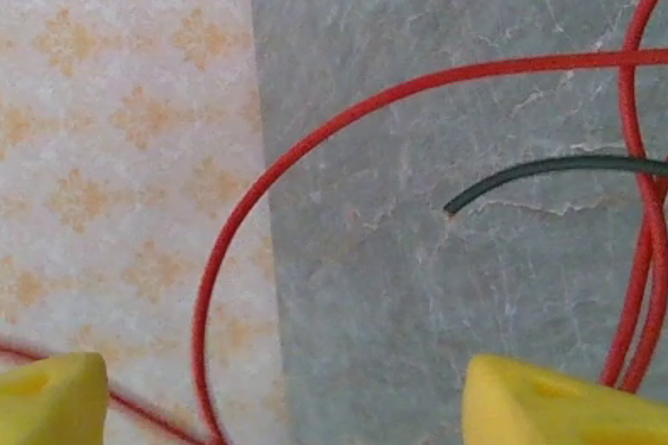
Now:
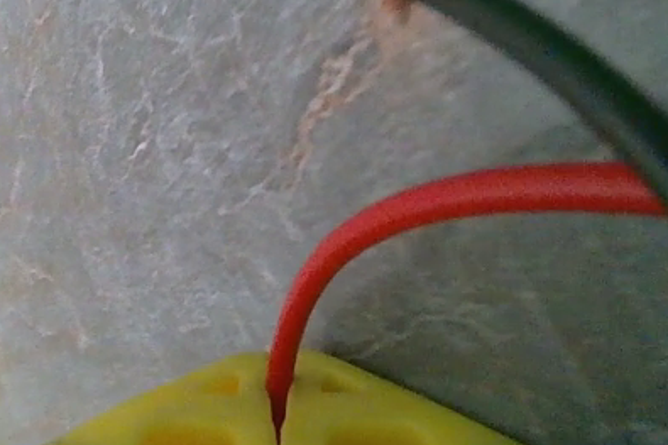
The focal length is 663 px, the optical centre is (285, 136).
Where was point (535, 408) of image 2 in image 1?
moved
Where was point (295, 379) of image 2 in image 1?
on the gripper
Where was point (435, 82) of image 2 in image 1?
moved
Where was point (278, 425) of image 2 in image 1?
on the gripper
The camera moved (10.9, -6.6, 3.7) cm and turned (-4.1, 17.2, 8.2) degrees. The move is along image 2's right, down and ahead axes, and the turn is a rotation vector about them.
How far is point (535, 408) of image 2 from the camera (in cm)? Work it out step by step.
Same point in image 1: it moved, so can't triangulate
Estimated depth ≈ 6.4 cm
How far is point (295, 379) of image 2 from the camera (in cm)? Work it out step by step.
Same point in image 1: it moves with the camera, so can't triangulate
Estimated depth ≈ 8.1 cm
